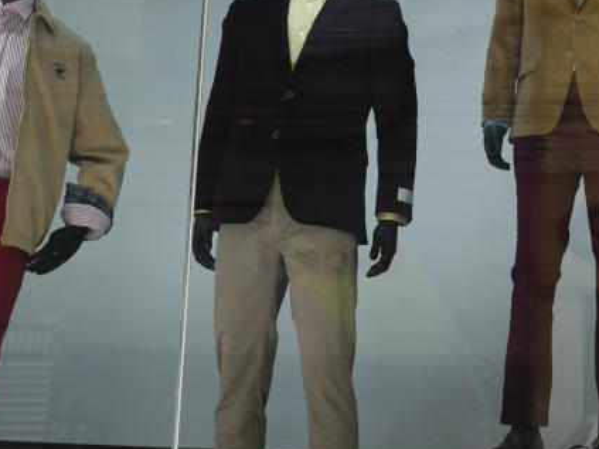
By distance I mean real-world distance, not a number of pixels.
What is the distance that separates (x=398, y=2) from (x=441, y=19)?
141 mm

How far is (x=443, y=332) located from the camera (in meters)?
3.61

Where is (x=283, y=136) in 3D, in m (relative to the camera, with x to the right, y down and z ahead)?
(-0.05, -0.26, 3.72)

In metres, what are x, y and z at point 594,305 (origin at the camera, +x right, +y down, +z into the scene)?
(0.85, 0.23, 3.52)

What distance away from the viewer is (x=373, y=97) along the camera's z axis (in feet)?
12.1

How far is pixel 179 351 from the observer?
3.73m

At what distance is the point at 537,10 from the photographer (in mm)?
3618

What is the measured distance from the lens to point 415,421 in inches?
141

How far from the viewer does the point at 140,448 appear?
3.73 meters

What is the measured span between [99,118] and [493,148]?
4.00 ft

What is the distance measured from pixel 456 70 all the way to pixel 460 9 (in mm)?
189

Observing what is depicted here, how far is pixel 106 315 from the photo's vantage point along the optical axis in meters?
3.82

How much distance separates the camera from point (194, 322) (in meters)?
3.73

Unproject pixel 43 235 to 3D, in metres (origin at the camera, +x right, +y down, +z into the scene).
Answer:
(-0.78, 0.03, 3.91)

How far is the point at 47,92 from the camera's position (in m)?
3.92

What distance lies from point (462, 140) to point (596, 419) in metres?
0.89

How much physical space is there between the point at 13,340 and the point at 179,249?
57cm

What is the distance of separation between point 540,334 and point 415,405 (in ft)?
1.35
